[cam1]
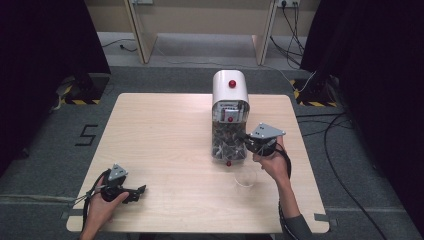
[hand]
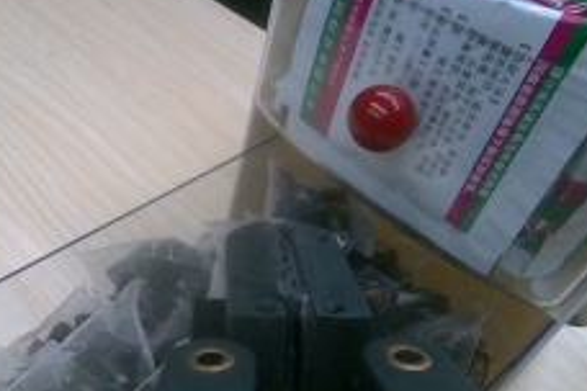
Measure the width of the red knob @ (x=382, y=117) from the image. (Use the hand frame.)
1.7cm
